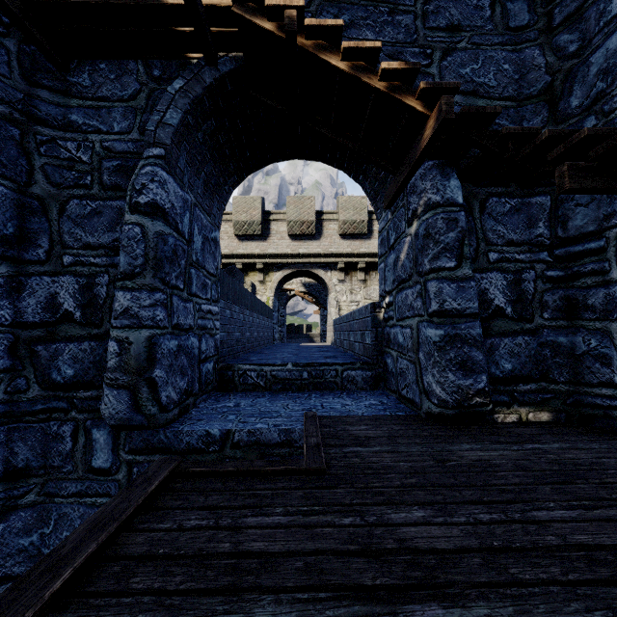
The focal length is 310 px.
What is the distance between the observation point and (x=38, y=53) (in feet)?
11.2

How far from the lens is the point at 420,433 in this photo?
293cm

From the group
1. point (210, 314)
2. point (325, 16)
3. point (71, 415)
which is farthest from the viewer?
point (210, 314)

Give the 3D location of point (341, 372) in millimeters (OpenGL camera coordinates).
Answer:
(558, -1075, -5172)

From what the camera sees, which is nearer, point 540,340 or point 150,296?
point 150,296

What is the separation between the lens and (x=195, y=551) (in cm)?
137

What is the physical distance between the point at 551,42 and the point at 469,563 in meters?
5.05

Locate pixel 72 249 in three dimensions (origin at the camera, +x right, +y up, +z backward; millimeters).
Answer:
(-2564, 645, -3355)

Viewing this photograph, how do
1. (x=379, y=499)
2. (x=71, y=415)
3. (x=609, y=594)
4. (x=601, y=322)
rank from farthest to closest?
(x=71, y=415), (x=601, y=322), (x=379, y=499), (x=609, y=594)

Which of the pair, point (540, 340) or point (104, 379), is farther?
point (540, 340)

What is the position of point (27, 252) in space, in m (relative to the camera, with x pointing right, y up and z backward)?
(-2.96, 0.59, -3.25)

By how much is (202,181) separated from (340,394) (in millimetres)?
3762

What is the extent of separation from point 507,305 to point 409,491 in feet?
8.06

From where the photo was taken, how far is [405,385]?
4.05 meters

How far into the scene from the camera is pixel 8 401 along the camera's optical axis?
3088 mm

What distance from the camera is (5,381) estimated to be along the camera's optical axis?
10.1 feet

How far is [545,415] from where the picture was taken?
3.28 metres

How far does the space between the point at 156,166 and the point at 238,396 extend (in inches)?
129

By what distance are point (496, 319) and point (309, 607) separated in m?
3.20

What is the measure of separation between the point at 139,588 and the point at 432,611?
108 centimetres

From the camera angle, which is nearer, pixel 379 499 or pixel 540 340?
pixel 379 499

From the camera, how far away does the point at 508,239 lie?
11.3ft

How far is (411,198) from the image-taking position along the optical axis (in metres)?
3.76
